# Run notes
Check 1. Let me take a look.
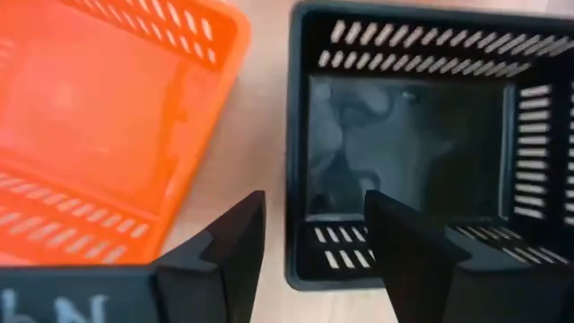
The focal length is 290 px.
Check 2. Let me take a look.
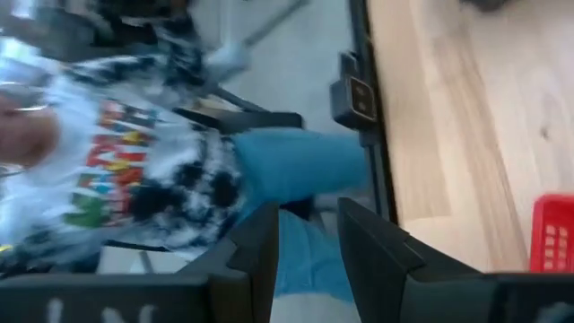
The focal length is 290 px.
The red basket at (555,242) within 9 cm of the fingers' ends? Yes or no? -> No
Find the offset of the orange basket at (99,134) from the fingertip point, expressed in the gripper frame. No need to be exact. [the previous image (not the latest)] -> That's 11 cm left, 2 cm up and 5 cm forward.
